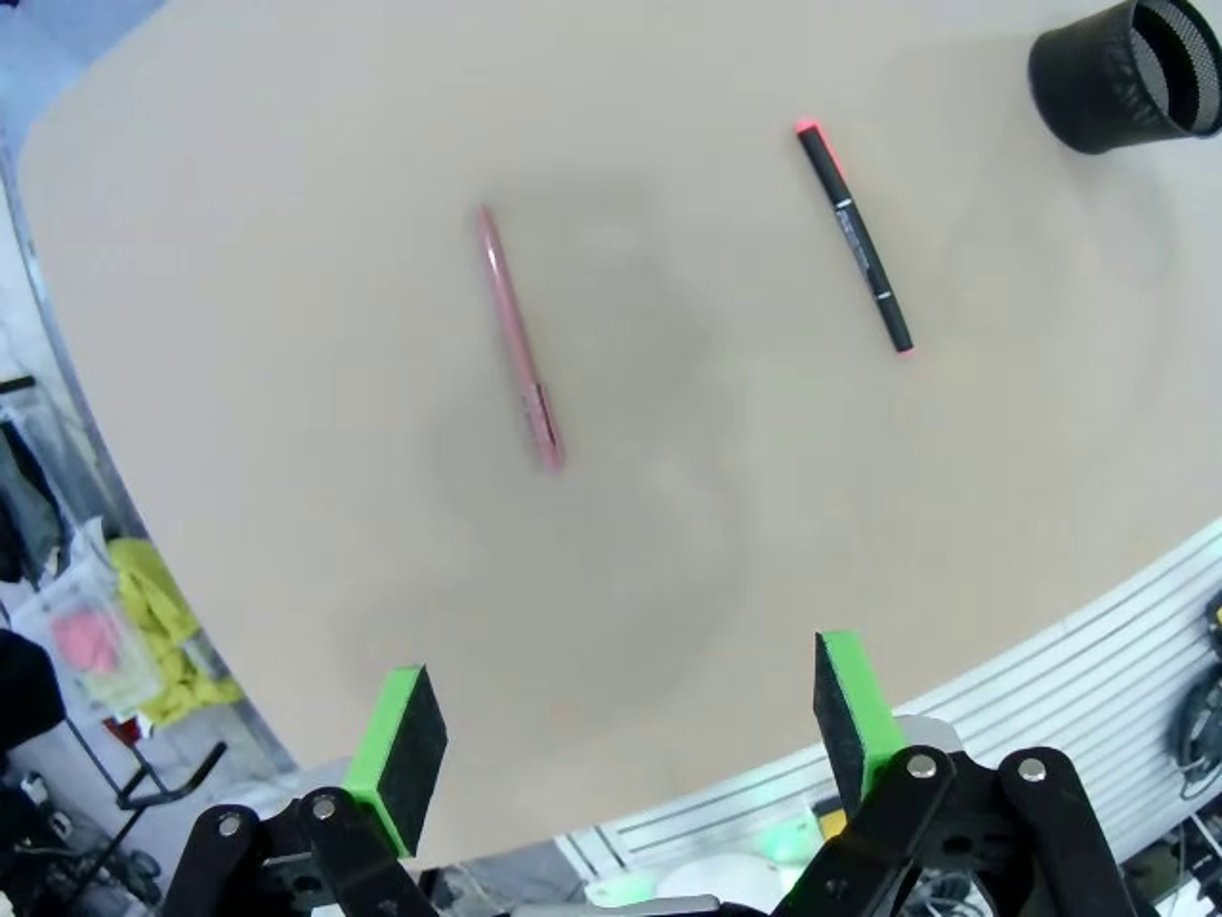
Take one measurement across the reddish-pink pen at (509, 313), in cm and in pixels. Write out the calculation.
Real size ≈ 14.1 cm
Edges: (479, 210), (555, 470)
Size in pixels = √((555 - 479)² + (470 - 210)²) = 271 px
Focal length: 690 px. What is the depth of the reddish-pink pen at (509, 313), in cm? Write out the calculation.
Distance from the camera = focal length × real size / size in pixels = 690 × 14.1 / 271 = 35.9 cm
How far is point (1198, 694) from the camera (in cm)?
57.3
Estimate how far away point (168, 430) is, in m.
0.357
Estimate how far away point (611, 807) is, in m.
0.433
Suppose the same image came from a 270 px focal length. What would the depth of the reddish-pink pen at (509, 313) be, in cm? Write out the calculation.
Distance from the camera = focal length × real size / size in pixels = 270 × 14.1 / 271 = 14.0 cm
